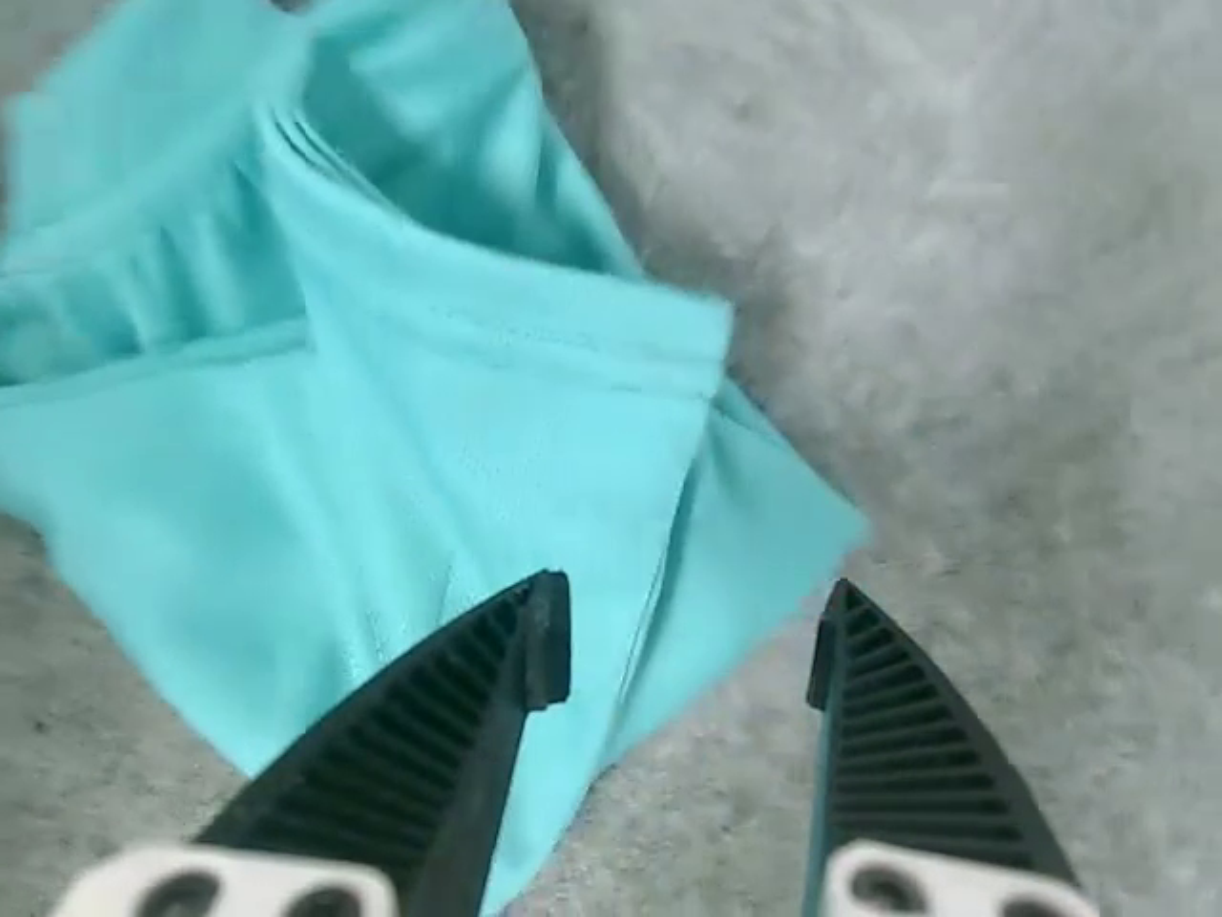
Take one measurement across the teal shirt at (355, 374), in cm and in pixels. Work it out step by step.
Real size ~ 19.0 cm
Opposite edges: (72, 50), (660, 723)
Size in the image = sqrt((660 - 72)**2 + (723 - 50)**2) = 894 px
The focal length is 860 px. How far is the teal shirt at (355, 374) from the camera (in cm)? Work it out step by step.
Distance from the camera = focal length * real size / size in the image = 860 * 19.0 / 894 = 18.3 cm
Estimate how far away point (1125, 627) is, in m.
0.217
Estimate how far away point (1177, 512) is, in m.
0.209
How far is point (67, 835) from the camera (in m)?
0.211
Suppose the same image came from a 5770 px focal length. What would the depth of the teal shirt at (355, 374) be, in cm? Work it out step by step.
Distance from the camera = focal length * real size / size in the image = 5770 * 19.0 / 894 = 122.6 cm
